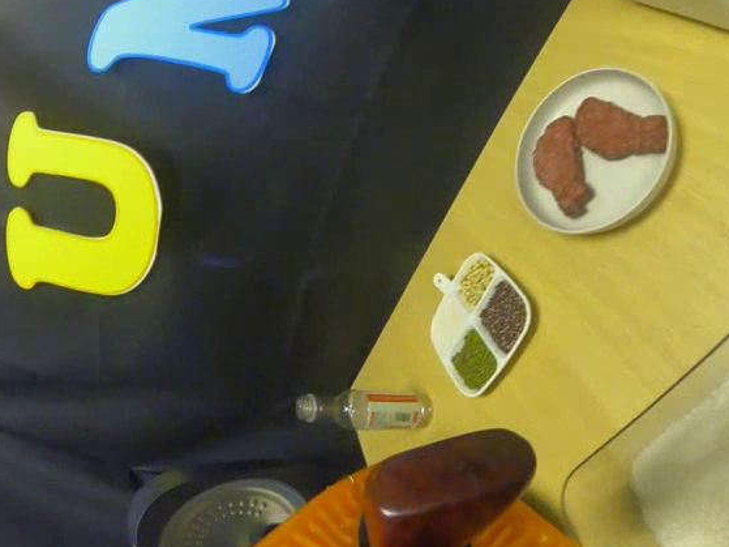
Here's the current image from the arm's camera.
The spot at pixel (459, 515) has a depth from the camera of 6.4 cm.
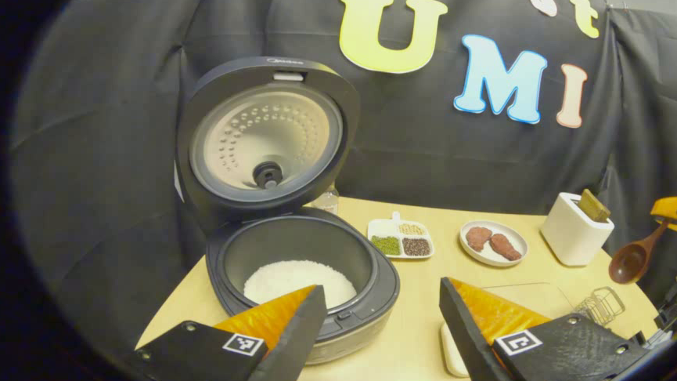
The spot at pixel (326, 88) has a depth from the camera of 26.5 cm.
